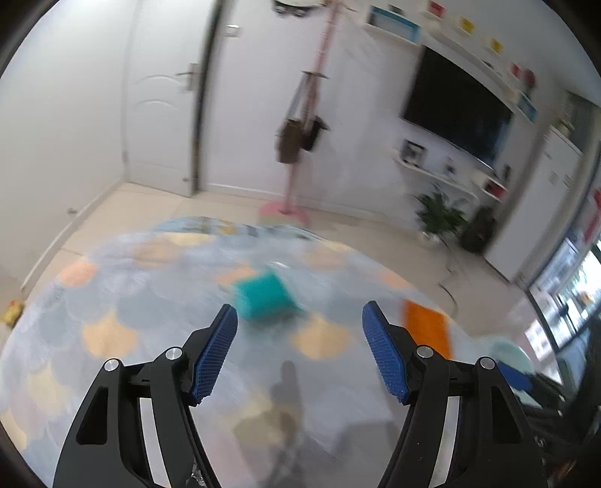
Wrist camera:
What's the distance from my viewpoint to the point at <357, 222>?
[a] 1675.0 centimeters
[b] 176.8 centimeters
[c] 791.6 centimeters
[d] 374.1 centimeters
b
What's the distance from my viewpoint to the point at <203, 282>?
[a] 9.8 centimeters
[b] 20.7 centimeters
b
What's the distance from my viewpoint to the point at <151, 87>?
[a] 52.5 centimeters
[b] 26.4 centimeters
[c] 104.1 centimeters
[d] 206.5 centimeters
c
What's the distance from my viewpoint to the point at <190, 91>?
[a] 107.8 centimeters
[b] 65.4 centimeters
a
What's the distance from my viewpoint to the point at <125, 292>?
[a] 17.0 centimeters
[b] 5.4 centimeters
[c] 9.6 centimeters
a
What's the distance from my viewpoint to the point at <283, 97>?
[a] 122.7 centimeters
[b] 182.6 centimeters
a
